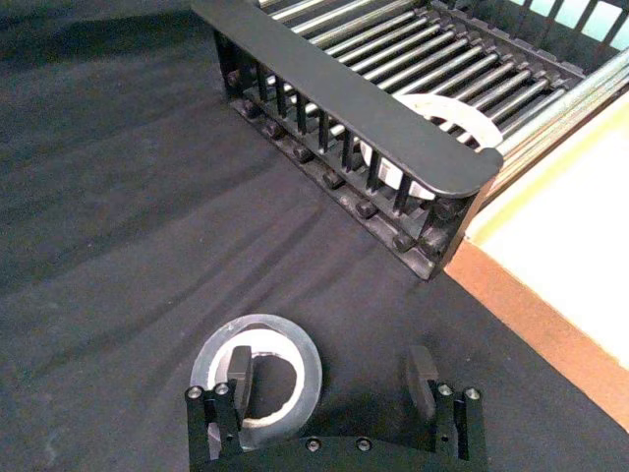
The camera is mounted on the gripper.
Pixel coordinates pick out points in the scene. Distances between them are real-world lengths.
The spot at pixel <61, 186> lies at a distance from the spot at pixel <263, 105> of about 15.5cm.
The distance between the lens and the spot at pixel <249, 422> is 16.8cm.
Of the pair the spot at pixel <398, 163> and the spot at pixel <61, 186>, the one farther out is the spot at pixel <61, 186>.
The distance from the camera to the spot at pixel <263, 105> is 28.7cm.
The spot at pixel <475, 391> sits 15.3cm from the camera.
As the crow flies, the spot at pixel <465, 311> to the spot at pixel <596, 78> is 14.4cm.
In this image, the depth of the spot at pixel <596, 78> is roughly 20.7cm.
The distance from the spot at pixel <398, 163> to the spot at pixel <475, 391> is 9.6cm.
